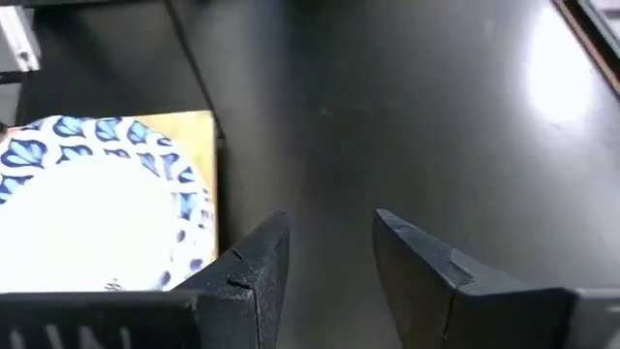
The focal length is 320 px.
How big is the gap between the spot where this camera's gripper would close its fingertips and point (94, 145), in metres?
0.221

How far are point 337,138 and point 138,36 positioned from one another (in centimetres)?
29.7

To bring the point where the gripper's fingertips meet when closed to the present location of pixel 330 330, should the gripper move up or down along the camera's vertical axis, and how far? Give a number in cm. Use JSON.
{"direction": "down", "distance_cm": 12.3}

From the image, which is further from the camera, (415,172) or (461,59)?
(461,59)

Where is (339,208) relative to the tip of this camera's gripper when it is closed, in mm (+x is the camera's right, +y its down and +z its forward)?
(20, 18, 221)

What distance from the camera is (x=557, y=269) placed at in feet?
1.025

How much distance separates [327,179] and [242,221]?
0.099 meters

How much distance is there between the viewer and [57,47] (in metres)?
0.401

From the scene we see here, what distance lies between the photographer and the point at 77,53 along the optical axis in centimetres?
39.9

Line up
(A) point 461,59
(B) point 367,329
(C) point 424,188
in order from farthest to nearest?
(A) point 461,59 → (C) point 424,188 → (B) point 367,329

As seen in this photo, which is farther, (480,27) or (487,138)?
(480,27)

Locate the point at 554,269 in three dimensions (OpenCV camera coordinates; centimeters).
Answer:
(24.5, 9.6, 31.2)

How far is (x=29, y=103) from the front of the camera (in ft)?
1.211

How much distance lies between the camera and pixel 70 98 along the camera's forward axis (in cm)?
37.4

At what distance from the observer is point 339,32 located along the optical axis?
1.391 ft

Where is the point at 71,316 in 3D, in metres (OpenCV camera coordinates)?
(-0.027, 0.016, 0.036)

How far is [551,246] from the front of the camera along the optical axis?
0.321 metres

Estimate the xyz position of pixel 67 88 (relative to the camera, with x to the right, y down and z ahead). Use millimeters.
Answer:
(-294, -103, 378)

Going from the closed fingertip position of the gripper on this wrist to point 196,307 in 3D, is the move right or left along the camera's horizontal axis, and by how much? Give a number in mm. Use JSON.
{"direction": "left", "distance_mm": 24}

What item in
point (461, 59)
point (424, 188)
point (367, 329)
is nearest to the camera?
point (367, 329)

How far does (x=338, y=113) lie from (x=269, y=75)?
10.1cm

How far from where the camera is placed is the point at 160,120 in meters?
0.311

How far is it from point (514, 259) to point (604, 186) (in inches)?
5.70

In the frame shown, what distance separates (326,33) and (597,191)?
369 millimetres

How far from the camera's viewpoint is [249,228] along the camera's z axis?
320 millimetres

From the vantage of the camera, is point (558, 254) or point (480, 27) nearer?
point (558, 254)

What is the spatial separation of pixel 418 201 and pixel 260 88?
0.743 ft
